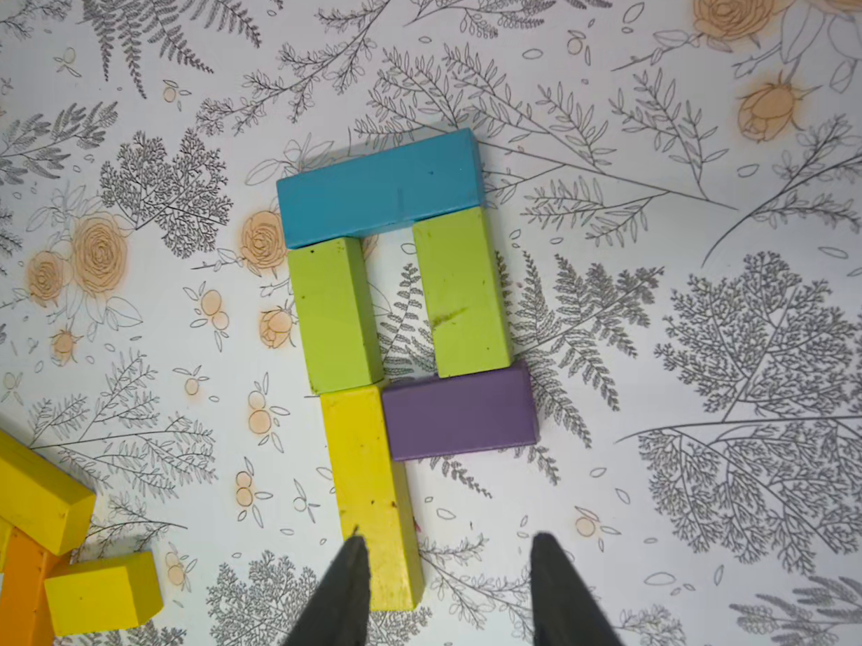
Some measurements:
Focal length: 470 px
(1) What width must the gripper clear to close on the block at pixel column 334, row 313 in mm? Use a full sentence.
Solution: The width of the block at pixel column 334, row 313 is 32 mm.
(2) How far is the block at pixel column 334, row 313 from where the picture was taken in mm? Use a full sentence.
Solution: The camera sees the block at pixel column 334, row 313 at a depth of 201 mm.
